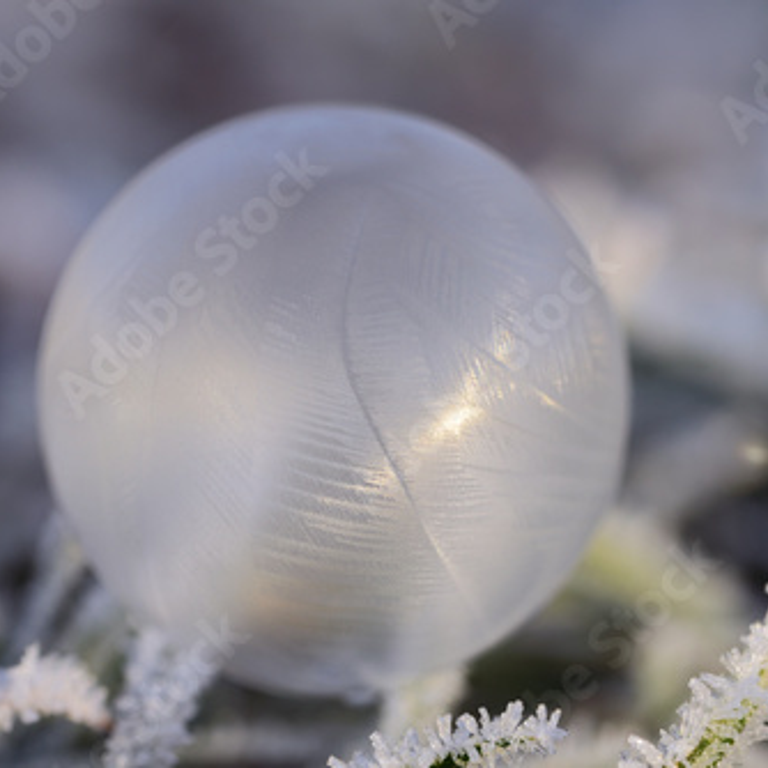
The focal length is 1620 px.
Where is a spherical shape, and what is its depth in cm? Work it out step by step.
Location: (334, 398)
Edges: (86, 237), (578, 555)
Size in pixels = √((578 − 86)² + (555 − 237)²) = 586 px
Physical size ≈ 3.9 cm
Distance from the camera = focal length × physical size ÷ size in pixels = 1620 × 3.9 ÷ 586 = 10.8 cm
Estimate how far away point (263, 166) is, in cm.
11.0
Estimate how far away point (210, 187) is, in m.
0.110
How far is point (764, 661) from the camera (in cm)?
10.6
